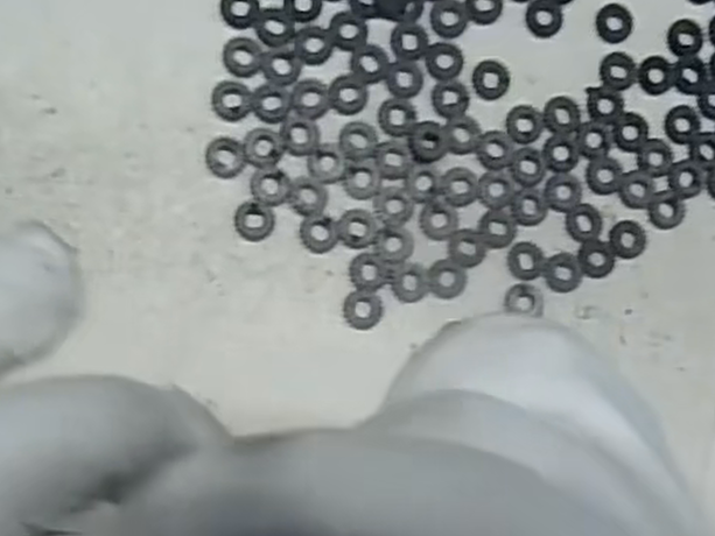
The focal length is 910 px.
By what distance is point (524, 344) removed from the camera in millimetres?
148

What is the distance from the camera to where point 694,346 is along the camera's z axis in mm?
256

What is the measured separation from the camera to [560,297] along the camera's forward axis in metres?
0.250

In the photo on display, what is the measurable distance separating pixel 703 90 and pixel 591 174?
0.041 m

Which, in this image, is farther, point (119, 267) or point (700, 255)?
point (700, 255)

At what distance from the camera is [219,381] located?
0.757 ft

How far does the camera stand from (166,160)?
240mm

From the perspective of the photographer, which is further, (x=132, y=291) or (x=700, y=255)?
(x=700, y=255)

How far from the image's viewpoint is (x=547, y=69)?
0.847 feet

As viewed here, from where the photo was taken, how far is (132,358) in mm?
227

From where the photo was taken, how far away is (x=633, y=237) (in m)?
0.255

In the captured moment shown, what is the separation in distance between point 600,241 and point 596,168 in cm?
2.0

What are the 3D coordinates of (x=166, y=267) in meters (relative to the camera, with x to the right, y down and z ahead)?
(-0.049, 0.000, 0.235)

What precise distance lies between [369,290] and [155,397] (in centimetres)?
11.2

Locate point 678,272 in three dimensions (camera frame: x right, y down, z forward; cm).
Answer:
(9.0, 0.2, 25.8)

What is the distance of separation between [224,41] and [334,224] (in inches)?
2.18

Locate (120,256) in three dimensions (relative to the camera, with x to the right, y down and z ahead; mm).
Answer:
(-61, -2, 233)

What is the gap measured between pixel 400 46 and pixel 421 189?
0.039 m

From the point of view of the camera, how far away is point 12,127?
0.235 meters
